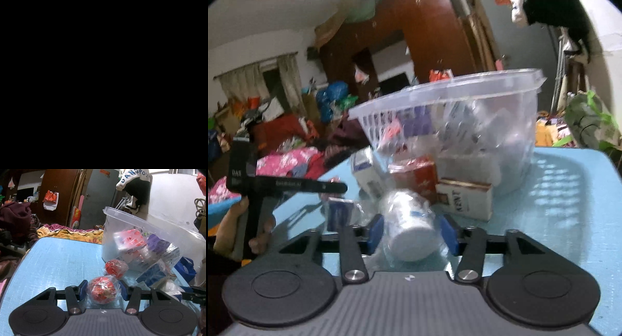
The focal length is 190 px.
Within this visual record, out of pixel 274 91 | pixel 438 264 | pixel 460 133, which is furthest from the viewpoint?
pixel 274 91

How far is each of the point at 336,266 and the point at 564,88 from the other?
183.8cm

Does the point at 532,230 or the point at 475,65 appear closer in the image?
the point at 532,230

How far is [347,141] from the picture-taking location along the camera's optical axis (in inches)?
43.20

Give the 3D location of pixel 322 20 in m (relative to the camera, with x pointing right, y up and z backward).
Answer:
(-1.950, 3.247, -2.817)

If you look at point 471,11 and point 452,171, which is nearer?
point 452,171

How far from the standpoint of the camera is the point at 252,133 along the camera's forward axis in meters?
2.08

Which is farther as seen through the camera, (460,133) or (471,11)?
(471,11)

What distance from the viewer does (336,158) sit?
3.493 ft

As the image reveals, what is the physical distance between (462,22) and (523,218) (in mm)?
2587

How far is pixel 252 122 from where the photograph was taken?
82.06 inches

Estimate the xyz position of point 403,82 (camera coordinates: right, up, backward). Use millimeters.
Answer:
(-162, 1452, -2877)

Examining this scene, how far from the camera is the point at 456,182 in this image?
19.0 centimetres

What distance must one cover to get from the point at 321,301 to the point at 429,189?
180mm

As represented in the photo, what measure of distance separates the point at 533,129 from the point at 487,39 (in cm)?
268.6

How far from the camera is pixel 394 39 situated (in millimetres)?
2496

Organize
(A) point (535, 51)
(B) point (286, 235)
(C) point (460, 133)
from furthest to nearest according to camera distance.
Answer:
1. (A) point (535, 51)
2. (B) point (286, 235)
3. (C) point (460, 133)

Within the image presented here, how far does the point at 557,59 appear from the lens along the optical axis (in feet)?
5.36

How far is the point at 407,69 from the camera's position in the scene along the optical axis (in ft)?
9.57

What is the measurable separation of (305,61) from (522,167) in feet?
14.65

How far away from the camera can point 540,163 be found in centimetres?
23.7

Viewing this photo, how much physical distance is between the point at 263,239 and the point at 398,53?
3.38 meters

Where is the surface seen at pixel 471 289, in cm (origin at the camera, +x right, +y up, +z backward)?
(1.7, -3.5, -4.8)
